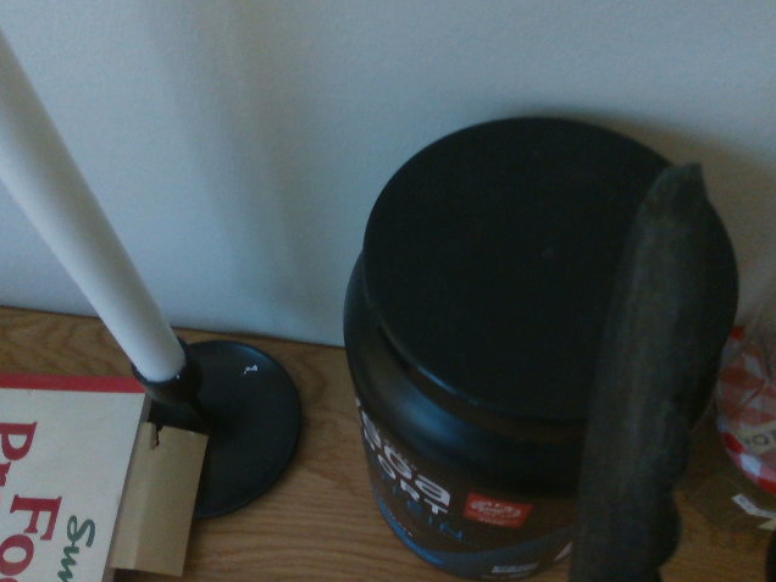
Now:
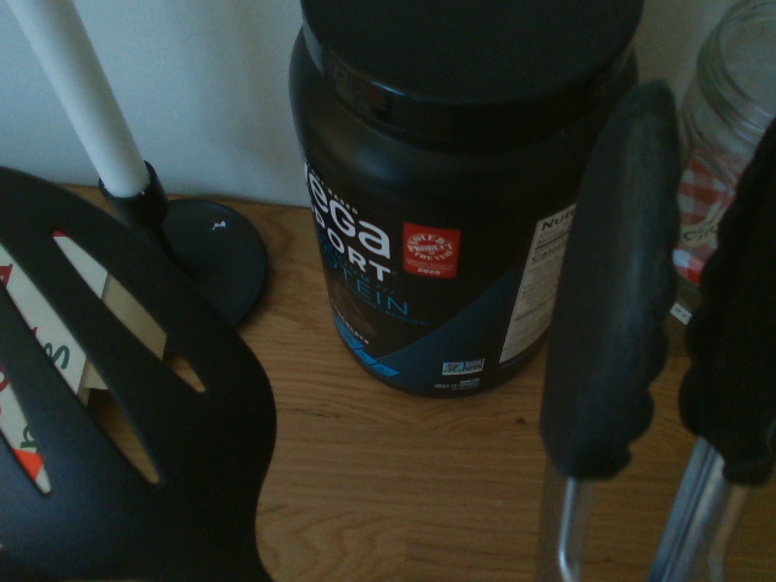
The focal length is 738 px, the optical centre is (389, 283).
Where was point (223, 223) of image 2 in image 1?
[255, 367]
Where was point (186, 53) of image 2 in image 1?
[225, 224]
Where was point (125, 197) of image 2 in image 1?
[159, 381]
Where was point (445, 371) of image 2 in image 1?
[496, 570]
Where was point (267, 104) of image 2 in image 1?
[307, 266]
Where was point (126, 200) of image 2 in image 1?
[160, 384]
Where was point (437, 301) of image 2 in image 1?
[495, 537]
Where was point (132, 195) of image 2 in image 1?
[167, 379]
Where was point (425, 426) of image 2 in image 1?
out of view
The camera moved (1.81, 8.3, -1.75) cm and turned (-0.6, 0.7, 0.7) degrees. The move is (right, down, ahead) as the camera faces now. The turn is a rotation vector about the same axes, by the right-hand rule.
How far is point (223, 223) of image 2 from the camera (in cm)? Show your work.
In image 1: (255, 367)
Lens distortion: small
Corrected for the turn = (255, 367) rotated by (0.6, -0.7, -0.7) degrees = (247, 361)
Disparity in y = 361 - 223 = 138 px
Pixels from centre = 361 - 283 = 78 px
Depth = (focal length * move down - pixels from centre * move ahead) / disparity = (738 * 8.3 - 78 * (-1.75)) / 138 = (6125.4 - (-136.5)) / 138 = 6261.9 / 138 = 45.4 cm
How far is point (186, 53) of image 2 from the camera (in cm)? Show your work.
In image 1: (225, 224)
Lens distortion: small
Corrected for the turn = (225, 224) rotated by (0.6, -0.7, -0.7) degrees = (215, 218)
Disparity in y = 218 - 53 = 165 px
Pixels from centre = 218 - 283 = -65 px
Depth = (focal length * move down - pixels from centre * move ahead) / disparity = (738 * 8.3 - (-65) * (-1.75)) / 165 = (6125.4 - 113.75) / 165 = 6011.65 / 165 = 36.4 cm
